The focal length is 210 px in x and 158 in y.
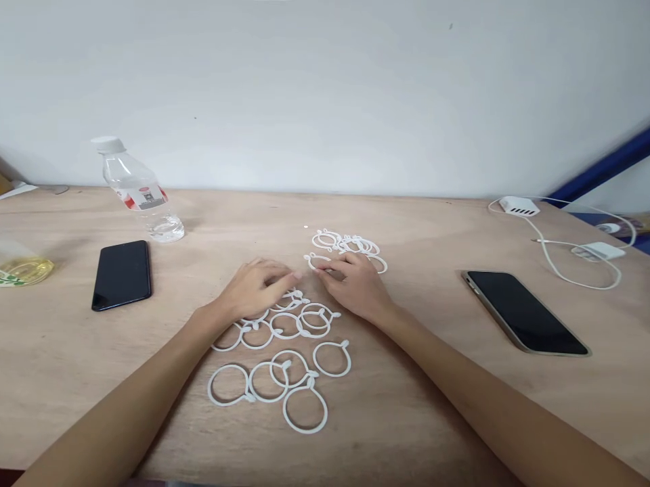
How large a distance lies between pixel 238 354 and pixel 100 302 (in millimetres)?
426

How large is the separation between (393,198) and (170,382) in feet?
2.112

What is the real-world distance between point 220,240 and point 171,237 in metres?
0.100

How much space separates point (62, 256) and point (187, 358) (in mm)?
360

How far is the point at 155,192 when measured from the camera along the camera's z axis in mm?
267

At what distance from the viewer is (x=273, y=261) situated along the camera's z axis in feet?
1.009

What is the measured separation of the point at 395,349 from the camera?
28.9cm

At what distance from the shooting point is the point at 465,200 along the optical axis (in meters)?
0.670

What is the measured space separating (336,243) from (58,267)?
0.493 metres

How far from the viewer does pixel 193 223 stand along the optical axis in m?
0.403

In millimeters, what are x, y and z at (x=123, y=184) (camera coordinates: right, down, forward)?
(-276, -110, 231)

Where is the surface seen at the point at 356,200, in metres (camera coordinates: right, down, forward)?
(0.077, -0.153, 0.593)

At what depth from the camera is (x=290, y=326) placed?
0.279 m

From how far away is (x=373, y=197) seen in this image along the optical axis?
2.026 feet

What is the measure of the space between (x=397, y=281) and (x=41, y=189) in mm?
929

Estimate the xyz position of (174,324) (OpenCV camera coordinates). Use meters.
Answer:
(-0.199, 0.144, 0.242)

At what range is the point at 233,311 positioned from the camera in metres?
0.228

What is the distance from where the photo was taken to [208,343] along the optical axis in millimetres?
207
